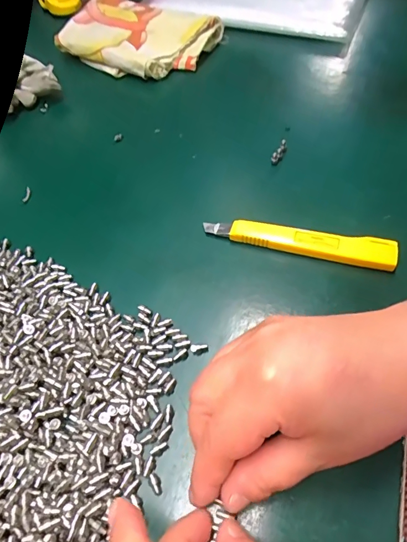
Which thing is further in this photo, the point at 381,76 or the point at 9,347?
the point at 381,76

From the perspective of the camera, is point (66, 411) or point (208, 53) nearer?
point (66, 411)

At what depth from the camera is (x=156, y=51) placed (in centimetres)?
42.7

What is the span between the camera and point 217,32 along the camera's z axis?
44.7 centimetres

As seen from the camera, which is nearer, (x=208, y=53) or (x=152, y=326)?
(x=152, y=326)

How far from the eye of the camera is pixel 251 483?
0.183m

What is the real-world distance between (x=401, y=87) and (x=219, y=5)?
23.4cm

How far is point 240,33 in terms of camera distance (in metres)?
0.463

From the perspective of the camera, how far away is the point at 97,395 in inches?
9.25

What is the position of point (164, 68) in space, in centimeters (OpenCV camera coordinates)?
(-4.1, -21.4, 41.9)

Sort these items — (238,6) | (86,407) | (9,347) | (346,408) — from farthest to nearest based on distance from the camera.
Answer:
(238,6), (9,347), (86,407), (346,408)

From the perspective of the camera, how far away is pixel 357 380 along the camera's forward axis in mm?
163

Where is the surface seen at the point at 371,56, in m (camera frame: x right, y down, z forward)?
(0.177, -0.226, 0.416)

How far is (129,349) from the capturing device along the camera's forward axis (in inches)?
9.86

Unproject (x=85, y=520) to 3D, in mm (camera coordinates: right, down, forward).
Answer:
(-57, 121, 196)

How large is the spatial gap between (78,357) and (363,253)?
19.7cm

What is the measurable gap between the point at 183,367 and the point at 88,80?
0.359 metres

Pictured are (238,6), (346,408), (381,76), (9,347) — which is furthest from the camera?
(238,6)

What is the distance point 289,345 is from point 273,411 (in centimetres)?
2.8

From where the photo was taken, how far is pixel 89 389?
0.778ft

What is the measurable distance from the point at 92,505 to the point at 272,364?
11.8cm

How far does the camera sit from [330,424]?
164 mm

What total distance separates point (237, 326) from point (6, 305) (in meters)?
0.156
